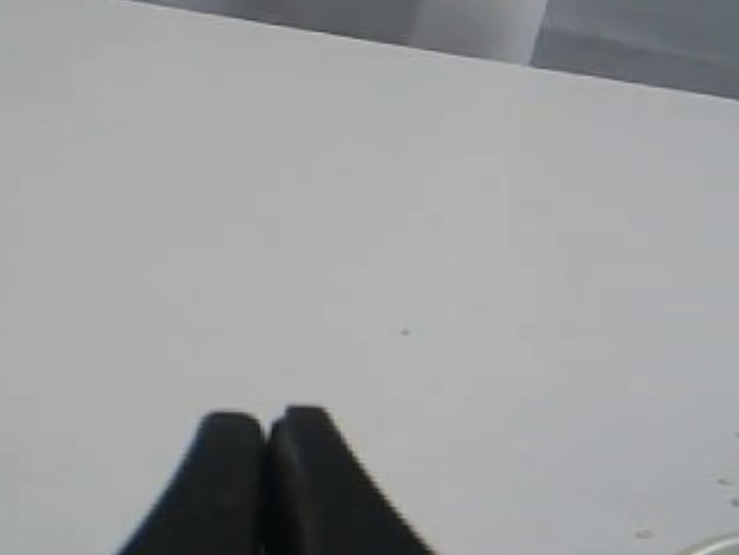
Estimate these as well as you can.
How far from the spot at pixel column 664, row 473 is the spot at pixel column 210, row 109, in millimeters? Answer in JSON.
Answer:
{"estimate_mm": 277}
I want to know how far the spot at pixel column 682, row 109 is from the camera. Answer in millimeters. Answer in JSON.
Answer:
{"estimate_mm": 629}
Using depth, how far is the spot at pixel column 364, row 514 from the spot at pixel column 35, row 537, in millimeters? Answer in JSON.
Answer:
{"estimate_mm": 263}
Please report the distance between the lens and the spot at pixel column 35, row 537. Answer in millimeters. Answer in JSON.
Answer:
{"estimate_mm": 331}
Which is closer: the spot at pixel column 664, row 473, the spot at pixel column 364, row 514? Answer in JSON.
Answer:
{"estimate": "spot at pixel column 364, row 514"}
